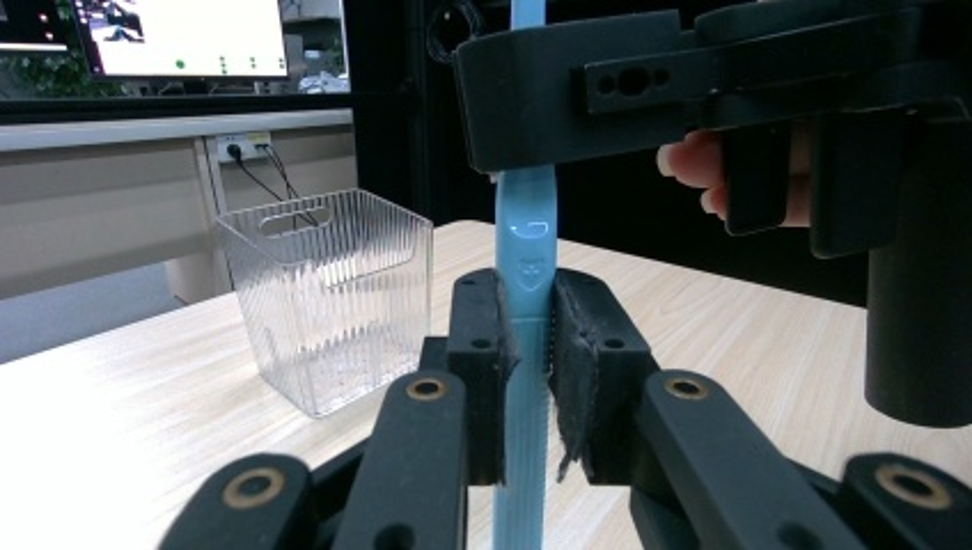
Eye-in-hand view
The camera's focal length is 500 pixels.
The true width of the basket is 123 mm.
The z-distance from the camera to the basket is 370 mm.
